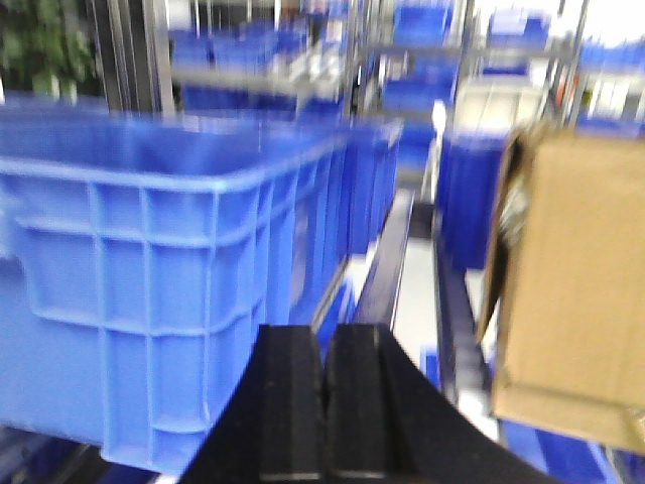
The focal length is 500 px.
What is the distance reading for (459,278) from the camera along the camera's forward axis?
604 mm

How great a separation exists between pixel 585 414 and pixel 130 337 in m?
0.278

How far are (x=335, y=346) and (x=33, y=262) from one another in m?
0.200

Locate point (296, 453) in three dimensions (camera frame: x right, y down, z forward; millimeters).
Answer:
(-4, 34, 75)

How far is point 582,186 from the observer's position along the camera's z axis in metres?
0.284

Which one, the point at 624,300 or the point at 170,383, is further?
the point at 624,300

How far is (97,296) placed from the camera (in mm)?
245

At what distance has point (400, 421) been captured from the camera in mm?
80

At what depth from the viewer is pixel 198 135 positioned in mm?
660

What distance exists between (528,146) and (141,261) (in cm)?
22.7

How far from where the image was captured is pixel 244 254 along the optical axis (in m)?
0.266

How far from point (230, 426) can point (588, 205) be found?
26.8cm

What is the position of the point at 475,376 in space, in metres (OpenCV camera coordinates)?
(0.121, 0.118, 0.395)

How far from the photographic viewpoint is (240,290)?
10.65 inches

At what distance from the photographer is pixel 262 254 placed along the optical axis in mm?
292

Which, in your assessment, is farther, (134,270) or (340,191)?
(340,191)

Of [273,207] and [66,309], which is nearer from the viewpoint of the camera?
[66,309]

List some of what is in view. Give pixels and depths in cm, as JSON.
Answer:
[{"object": "brown cardboard box", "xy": [573, 281], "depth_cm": 29.6}, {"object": "blue bin", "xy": [152, 261], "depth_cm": 23.1}]
